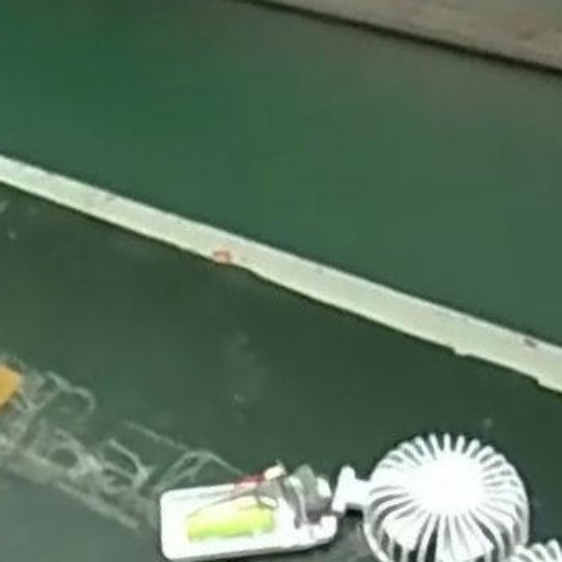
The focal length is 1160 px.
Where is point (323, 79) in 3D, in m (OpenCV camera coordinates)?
(0.045, -0.212, 1.249)

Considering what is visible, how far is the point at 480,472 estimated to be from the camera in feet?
2.052

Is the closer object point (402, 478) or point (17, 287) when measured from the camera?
point (402, 478)

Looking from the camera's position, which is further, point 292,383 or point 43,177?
point 43,177

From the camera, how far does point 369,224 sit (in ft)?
4.140

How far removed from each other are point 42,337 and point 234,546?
0.715ft

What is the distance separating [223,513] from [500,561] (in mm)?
150

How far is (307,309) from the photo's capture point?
754 mm

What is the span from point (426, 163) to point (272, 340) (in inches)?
20.59

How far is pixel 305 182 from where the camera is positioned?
4.256 feet

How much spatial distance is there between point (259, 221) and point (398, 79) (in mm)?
243

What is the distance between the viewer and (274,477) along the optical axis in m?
0.633

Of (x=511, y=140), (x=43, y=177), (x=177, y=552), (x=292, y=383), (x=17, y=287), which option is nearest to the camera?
(x=177, y=552)

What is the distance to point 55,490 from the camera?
2.181 feet

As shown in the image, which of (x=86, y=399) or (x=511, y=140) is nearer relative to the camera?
(x=86, y=399)

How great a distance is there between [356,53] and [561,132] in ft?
0.742

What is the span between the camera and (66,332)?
760 mm

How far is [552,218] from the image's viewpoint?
119.2 cm

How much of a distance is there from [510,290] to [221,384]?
0.598 metres

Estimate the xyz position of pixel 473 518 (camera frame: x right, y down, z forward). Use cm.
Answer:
(10.0, 12.4, 60.2)

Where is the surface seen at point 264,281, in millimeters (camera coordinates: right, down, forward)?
(-11, 0, 778)

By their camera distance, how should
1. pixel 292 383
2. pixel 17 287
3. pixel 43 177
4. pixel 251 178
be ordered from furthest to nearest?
pixel 251 178, pixel 43 177, pixel 17 287, pixel 292 383

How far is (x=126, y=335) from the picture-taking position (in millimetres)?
757
